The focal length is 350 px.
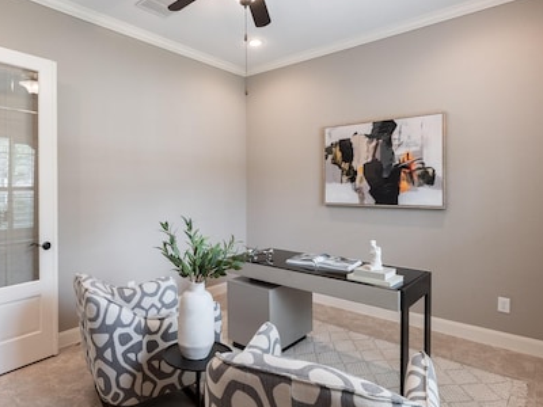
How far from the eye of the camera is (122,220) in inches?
130

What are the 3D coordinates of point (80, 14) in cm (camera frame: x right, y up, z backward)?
(-171, 169, -284)

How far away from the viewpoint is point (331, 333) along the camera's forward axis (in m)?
3.41

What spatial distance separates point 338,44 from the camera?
3868 mm

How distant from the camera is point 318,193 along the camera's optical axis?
13.6 feet

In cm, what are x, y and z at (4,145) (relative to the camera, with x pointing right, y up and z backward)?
(-200, 43, -236)

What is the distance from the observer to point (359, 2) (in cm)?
305

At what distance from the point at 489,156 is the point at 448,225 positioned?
67cm

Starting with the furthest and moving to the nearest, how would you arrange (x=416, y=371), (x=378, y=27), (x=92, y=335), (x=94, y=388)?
(x=378, y=27) → (x=94, y=388) → (x=92, y=335) → (x=416, y=371)

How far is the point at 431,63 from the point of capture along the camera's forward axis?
3.45m

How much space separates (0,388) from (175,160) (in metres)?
2.47

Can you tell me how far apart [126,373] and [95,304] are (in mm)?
412

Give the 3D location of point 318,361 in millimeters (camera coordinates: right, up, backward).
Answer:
(333, -1227, -2892)

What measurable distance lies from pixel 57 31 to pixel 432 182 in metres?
3.58

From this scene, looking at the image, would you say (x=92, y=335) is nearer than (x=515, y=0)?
Yes

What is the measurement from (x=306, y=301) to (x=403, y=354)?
102 cm

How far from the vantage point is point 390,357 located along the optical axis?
3.00 m

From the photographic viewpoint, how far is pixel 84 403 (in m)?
2.11

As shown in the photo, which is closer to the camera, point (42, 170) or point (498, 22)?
point (42, 170)

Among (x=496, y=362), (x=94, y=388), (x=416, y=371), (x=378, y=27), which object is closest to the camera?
(x=416, y=371)

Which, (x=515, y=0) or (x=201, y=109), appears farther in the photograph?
(x=201, y=109)

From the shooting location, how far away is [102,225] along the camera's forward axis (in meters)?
3.12

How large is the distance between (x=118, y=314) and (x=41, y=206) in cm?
130
